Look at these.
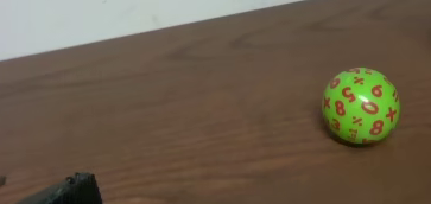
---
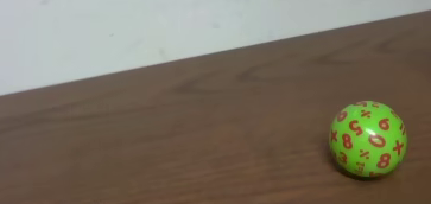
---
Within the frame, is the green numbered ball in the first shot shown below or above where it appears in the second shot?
above
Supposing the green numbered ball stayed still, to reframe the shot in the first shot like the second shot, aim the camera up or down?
up
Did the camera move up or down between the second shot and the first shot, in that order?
down
